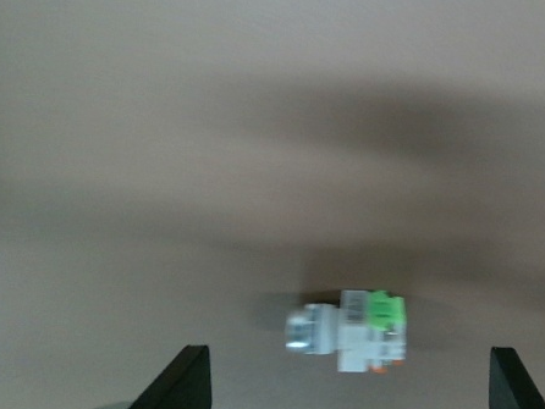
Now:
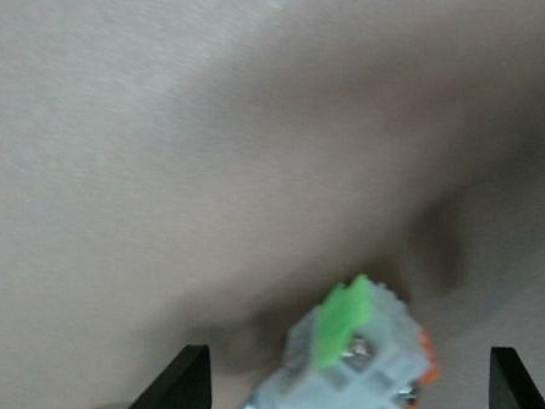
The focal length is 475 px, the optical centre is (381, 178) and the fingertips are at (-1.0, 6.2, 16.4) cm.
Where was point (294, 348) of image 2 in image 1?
[351, 304]
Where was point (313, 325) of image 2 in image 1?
[364, 299]
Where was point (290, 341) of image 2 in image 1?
[345, 297]
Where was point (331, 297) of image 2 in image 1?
[376, 293]
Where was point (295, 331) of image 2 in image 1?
[348, 293]
